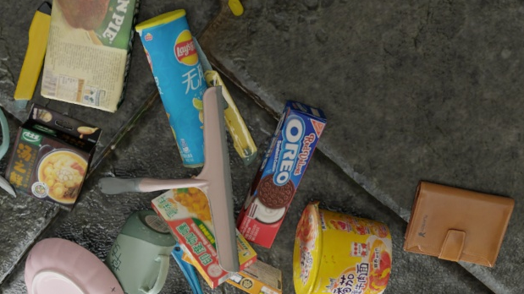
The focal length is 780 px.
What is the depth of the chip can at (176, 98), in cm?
107.9
